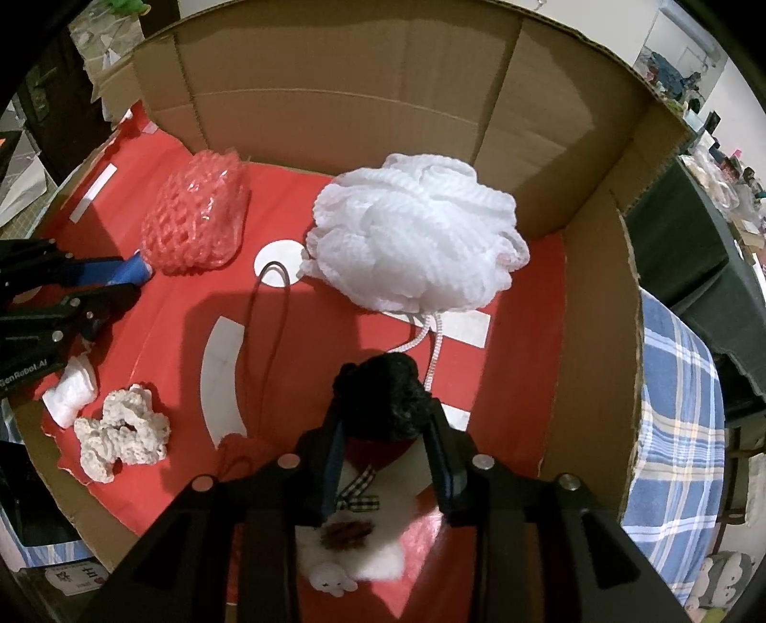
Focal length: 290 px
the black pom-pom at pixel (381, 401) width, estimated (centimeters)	3
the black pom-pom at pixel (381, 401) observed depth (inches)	4
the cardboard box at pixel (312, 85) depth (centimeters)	12
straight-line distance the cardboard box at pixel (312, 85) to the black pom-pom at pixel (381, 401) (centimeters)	17
